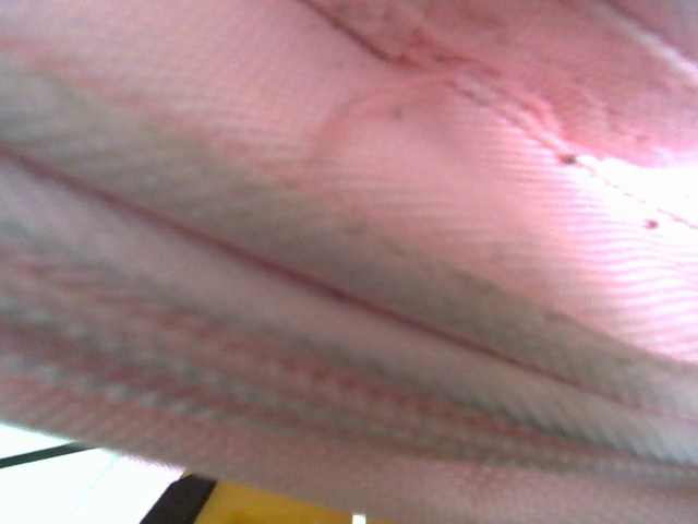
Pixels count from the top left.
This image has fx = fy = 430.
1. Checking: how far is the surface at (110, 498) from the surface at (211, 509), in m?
That's roughly 0.132 m.
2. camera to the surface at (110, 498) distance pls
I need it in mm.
Around 155 mm.
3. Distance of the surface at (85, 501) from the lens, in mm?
I'd say 155 mm.
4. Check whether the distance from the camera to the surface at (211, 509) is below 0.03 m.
nope
